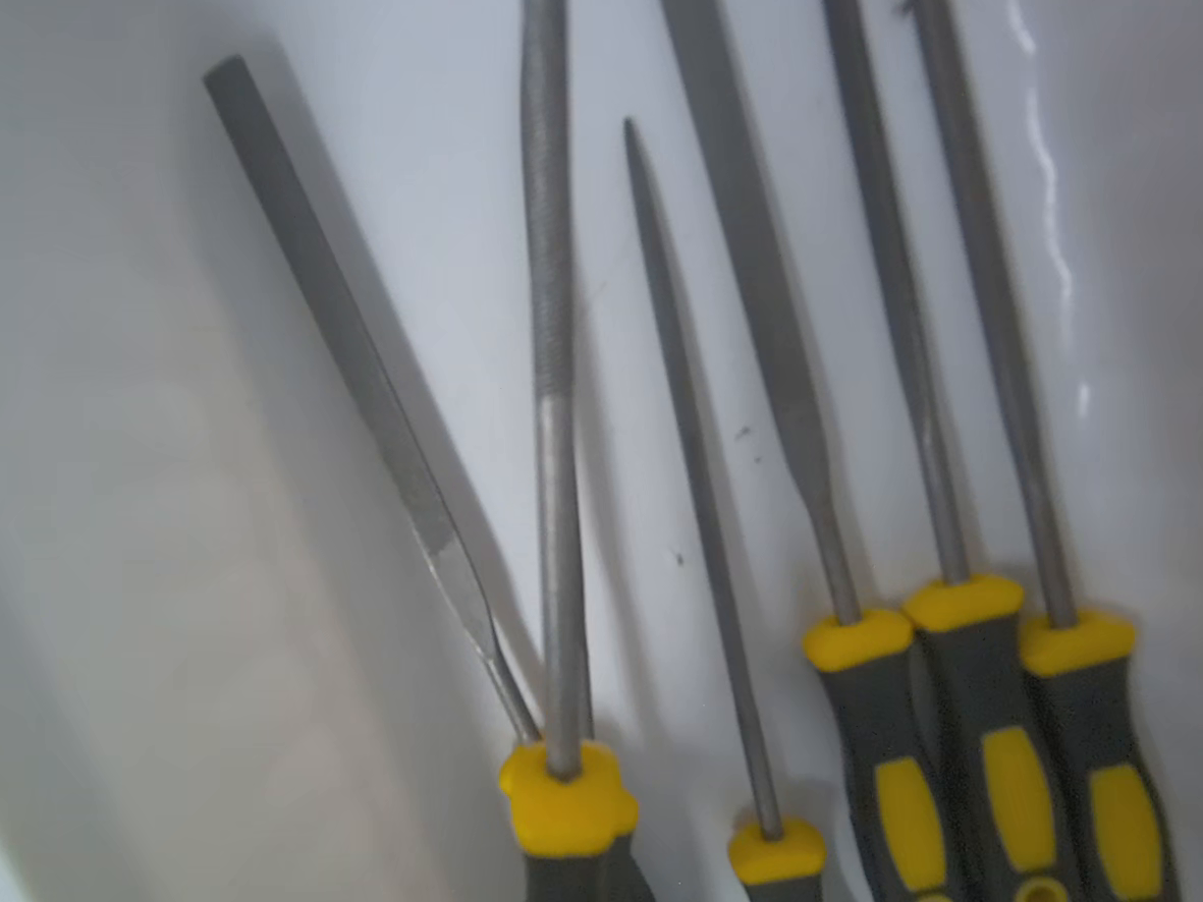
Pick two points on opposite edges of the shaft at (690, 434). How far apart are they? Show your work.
True size: about 11.7 cm
Edges: (629, 120), (771, 840)
Size in pixels = sqrt((771 - 629)^2 + (840 - 120)^2) = 734 px
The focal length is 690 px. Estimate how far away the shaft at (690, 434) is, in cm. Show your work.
Depth = focal length * true size / size in pixels = 690 * 11.7 / 734 = 11.0 cm
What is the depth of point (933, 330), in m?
0.109
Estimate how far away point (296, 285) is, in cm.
11.6
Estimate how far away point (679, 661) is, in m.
0.126
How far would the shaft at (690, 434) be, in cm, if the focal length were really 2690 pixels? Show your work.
Depth = focal length * true size / size in pixels = 2690 * 11.7 / 734 = 42.9 cm
